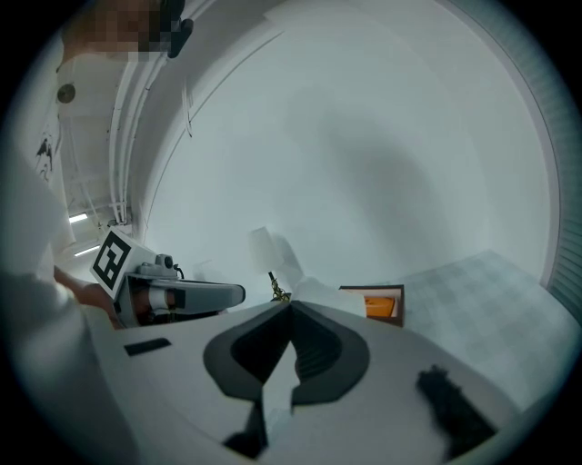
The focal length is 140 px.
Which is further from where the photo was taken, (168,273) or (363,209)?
(363,209)

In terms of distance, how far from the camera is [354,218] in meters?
0.490

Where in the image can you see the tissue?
(314,291)

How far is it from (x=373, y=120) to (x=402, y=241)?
18.03 inches

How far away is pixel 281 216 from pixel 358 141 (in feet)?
1.439

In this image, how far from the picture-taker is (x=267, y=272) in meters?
0.519

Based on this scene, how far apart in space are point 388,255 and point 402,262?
6.5 cm

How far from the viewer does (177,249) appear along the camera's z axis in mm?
1238

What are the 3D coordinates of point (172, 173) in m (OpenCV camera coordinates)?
(-1.143, -0.564, 1.010)

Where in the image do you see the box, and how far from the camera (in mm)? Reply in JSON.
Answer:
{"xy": [381, 303], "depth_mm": 294}

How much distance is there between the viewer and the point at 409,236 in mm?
412

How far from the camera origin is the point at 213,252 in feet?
3.019

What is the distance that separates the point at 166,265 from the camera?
148 millimetres

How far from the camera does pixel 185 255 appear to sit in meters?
1.175

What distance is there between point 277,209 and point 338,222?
27.3 centimetres

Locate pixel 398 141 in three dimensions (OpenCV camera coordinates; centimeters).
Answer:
(37.5, -31.8, 35.6)

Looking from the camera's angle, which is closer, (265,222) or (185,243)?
(265,222)

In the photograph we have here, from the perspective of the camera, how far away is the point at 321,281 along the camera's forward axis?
0.602m

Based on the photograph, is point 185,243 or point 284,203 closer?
point 284,203
